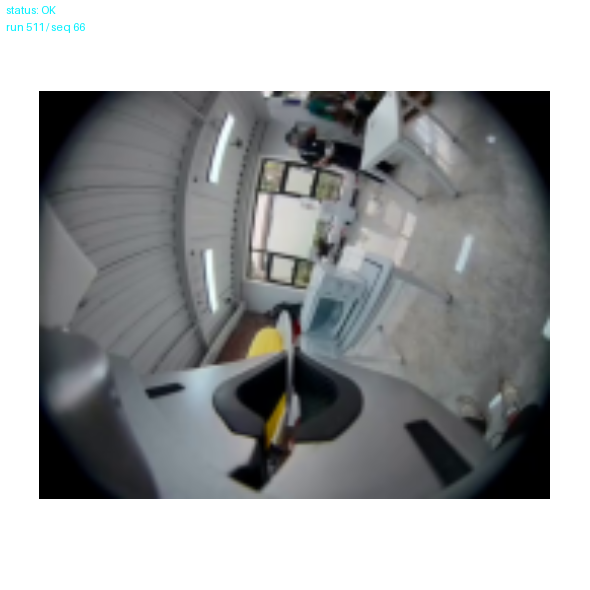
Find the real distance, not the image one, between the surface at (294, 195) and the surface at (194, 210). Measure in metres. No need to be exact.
2.5 metres.
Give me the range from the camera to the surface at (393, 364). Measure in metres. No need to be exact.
0.9 metres.
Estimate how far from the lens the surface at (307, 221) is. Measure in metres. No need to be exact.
3.1 metres.
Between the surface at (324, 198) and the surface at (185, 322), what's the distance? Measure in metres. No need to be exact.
4.4 metres.
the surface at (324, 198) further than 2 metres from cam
Yes.
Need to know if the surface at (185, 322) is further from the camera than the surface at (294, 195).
No.
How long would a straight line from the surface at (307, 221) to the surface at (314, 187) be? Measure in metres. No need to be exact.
1.0 metres.
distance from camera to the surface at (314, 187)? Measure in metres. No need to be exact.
2.6 metres.
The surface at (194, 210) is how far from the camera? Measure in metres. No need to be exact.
1.4 metres.
